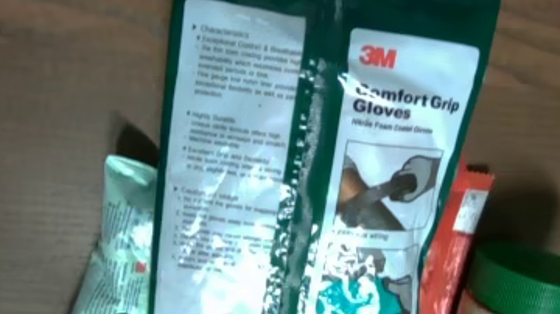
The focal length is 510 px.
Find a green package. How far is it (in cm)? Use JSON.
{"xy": [336, 6], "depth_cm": 21.1}
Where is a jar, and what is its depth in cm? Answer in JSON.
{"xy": [529, 286], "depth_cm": 24.8}
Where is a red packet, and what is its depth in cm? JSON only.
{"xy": [472, 185], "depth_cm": 28.2}
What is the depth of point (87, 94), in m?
0.238
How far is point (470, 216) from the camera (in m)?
0.285
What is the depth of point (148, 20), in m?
0.236
